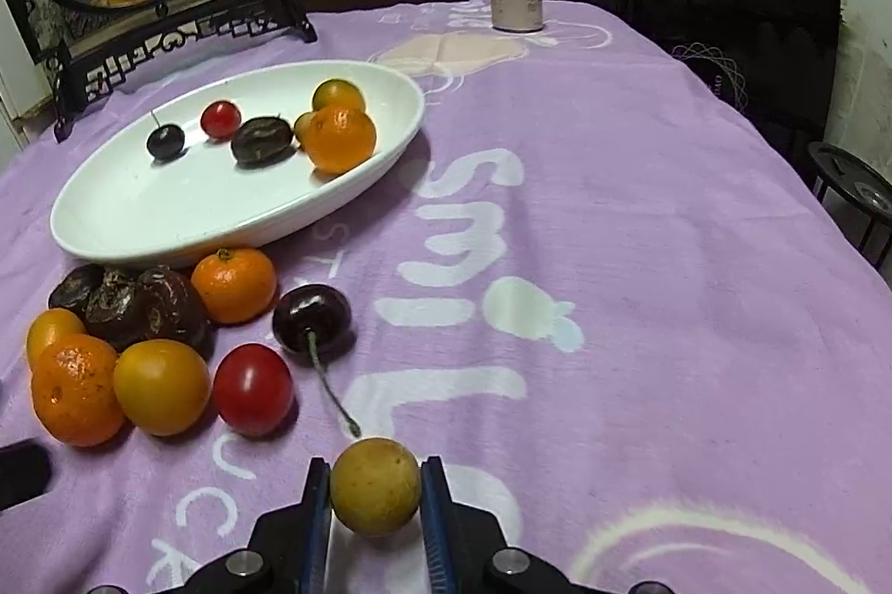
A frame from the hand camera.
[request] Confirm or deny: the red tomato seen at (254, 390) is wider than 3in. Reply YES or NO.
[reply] NO
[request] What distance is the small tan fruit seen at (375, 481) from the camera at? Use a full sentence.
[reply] The small tan fruit seen at (375, 481) is at a depth of 109mm.
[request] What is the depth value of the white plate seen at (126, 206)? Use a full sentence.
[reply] Seen from the camera, the white plate seen at (126, 206) lies at a depth of 291mm.
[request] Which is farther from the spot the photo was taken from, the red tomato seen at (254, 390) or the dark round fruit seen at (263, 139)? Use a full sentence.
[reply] In terms of distance to the camera, between the red tomato seen at (254, 390) and the dark round fruit seen at (263, 139) the larger belongs to the dark round fruit.
